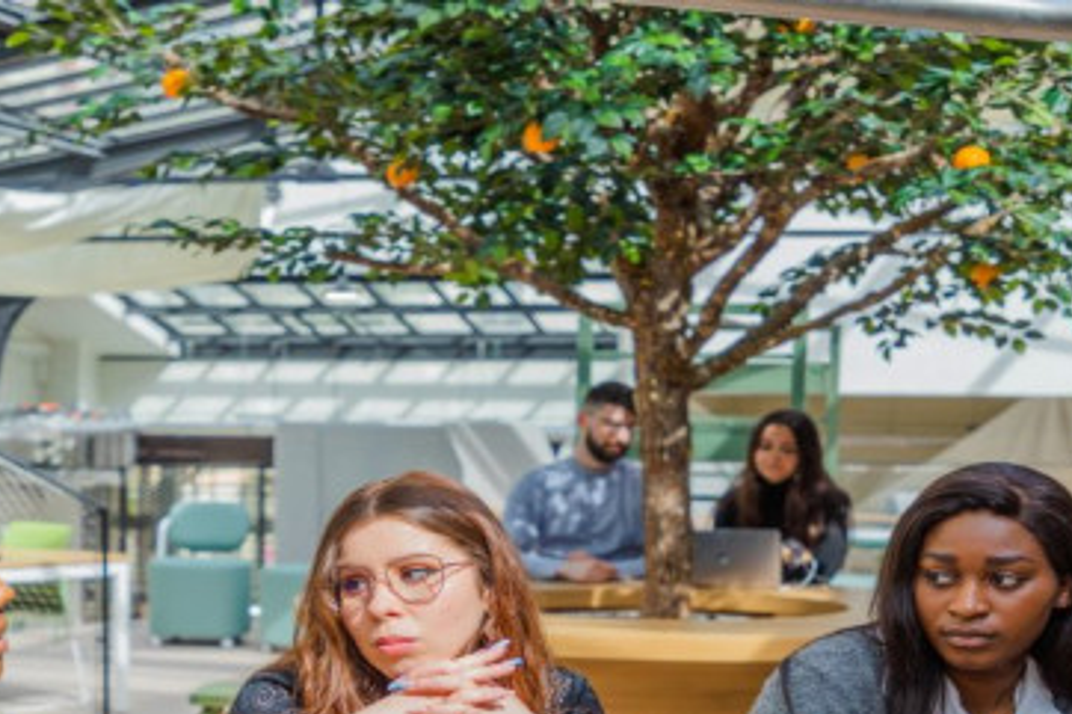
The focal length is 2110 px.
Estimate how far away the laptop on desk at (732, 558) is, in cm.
538.3
